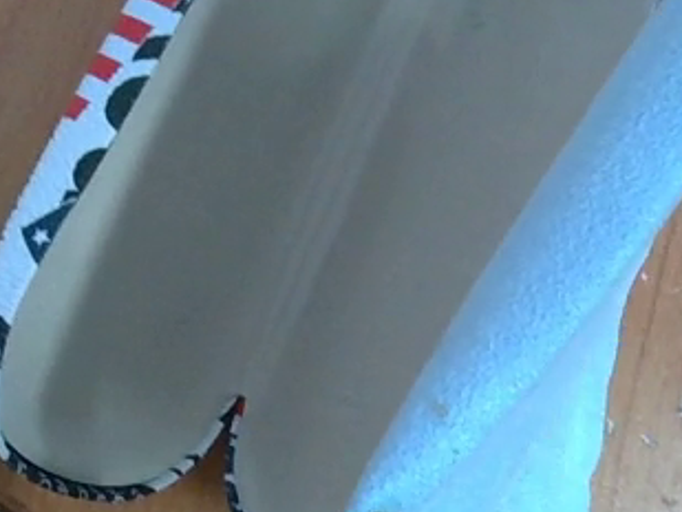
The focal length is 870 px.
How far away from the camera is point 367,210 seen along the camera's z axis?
0.18m

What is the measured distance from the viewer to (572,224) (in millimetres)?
93

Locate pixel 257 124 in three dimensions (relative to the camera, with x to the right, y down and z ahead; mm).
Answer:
(-16, -26, 169)

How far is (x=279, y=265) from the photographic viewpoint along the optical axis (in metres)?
0.17

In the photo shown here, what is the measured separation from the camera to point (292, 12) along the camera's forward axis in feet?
0.57

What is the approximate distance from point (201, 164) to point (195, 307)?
26 millimetres

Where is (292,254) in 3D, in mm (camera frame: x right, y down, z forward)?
(-10, 0, 174)

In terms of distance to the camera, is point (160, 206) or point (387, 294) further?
point (387, 294)

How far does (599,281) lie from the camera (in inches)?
3.65

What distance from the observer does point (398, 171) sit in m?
0.18

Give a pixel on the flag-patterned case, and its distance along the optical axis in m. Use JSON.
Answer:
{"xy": [281, 109], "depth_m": 0.174}

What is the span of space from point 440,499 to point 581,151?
4.2 centimetres

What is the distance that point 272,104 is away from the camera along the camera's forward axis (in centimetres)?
17.1

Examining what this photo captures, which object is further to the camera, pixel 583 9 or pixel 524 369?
pixel 583 9

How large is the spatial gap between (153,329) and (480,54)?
9.4cm

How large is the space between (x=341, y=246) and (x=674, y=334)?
78 millimetres

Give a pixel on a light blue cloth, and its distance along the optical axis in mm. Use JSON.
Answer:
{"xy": [676, 131], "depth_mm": 92}

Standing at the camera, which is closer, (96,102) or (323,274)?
(96,102)

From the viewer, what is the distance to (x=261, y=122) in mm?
169
